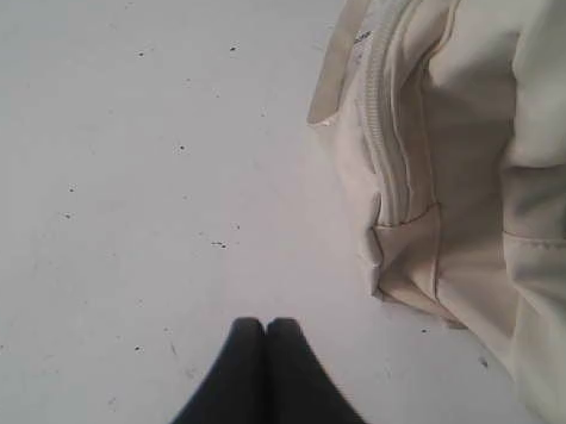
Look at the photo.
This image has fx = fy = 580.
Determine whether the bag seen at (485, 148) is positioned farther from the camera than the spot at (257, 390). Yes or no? yes
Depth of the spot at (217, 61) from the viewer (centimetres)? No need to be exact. 48 centimetres
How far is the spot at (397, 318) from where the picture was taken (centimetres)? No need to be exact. 27 centimetres
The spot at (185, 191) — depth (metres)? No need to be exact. 0.36 metres
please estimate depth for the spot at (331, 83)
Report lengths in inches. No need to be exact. 16 inches
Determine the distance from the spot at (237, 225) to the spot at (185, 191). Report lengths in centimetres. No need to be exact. 5 centimetres
